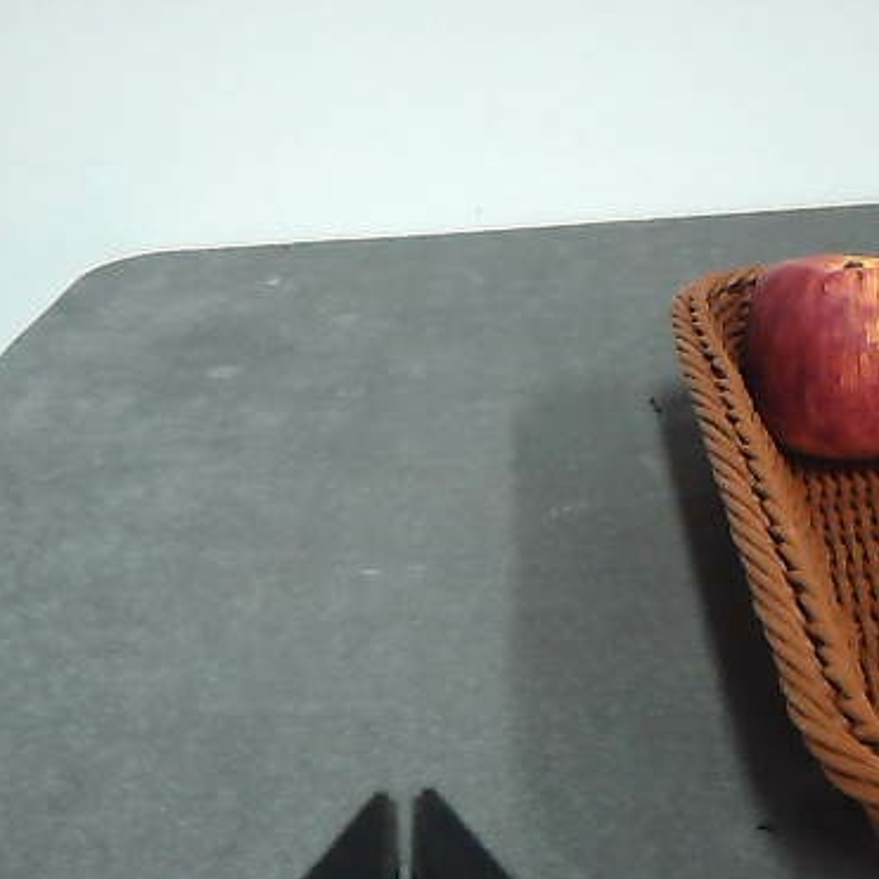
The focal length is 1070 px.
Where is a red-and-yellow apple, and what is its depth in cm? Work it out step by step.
Position in the image: (849, 332)
Edges: (851, 257), (851, 458)
Apparent size = 458 - 257 = 201 px
True size ≈ 6.7 cm
Depth = focal length · true size / apparent size = 1070 · 6.7 / 201 = 35.7 cm
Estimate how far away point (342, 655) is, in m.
0.34
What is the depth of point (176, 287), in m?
0.69
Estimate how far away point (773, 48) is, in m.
0.64
